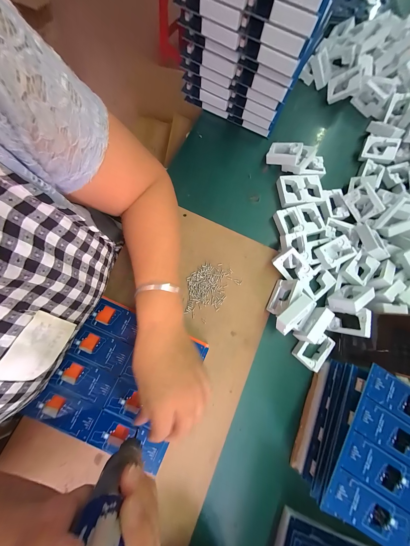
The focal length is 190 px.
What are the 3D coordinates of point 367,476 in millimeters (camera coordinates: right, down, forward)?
(180, 226, 207)

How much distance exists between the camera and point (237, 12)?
10.00 inches

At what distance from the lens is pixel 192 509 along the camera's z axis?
246 millimetres

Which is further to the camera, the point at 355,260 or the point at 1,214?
the point at 355,260

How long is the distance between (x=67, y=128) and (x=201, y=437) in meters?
0.382

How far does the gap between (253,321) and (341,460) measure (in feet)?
0.585

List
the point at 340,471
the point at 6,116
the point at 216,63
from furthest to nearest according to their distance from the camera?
the point at 216,63 > the point at 340,471 > the point at 6,116

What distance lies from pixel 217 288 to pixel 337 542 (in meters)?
0.356

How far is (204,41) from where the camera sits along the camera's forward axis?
0.968 ft

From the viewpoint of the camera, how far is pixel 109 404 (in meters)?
0.246

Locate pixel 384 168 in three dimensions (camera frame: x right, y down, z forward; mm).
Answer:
(364, -213, 378)

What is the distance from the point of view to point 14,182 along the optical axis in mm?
126

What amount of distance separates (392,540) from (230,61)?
65.2 centimetres

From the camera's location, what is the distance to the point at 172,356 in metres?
0.200

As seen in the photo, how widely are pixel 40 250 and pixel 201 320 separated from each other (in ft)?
0.715

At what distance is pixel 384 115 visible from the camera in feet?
1.369

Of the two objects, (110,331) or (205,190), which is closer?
(110,331)

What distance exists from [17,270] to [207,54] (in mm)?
422

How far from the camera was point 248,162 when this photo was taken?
0.372 metres

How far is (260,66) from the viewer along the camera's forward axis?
289 mm

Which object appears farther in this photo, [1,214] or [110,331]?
[110,331]

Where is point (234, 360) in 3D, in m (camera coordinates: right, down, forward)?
(0.046, 0.136, 0.291)

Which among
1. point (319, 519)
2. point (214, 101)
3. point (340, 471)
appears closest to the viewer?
point (340, 471)
